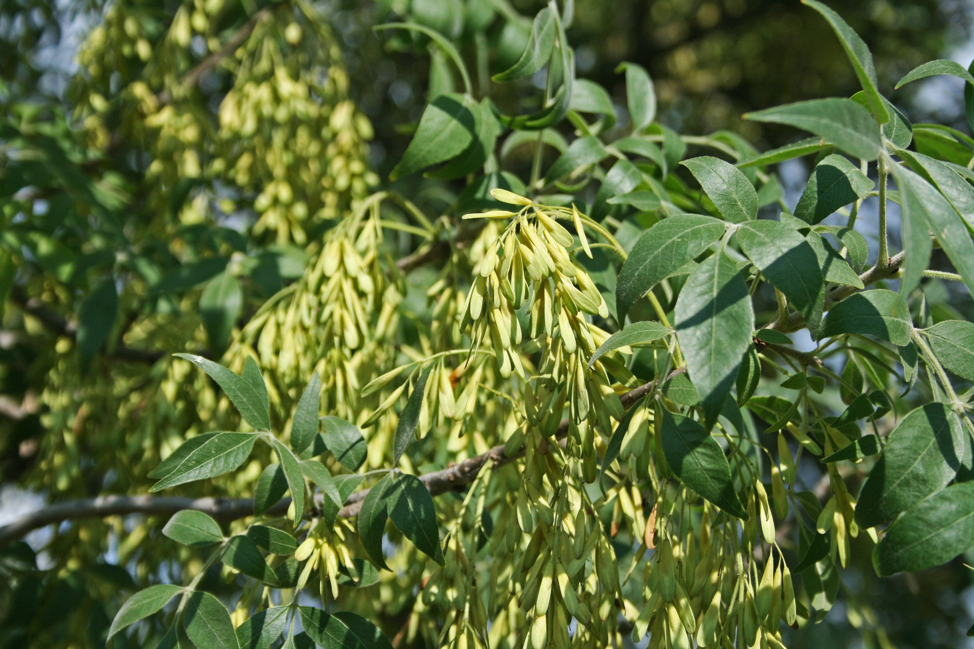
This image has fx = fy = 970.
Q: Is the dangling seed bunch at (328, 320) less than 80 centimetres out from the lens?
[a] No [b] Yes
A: b
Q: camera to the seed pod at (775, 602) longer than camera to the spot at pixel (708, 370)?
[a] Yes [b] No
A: a
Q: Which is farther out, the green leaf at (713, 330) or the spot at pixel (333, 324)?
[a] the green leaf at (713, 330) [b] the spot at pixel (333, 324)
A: b
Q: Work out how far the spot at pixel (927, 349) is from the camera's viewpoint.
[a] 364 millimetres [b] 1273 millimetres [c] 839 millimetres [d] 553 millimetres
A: a
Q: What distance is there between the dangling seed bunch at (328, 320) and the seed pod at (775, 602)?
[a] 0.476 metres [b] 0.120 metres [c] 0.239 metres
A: c
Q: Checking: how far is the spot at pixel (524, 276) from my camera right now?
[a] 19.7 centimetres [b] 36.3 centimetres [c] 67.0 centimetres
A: b
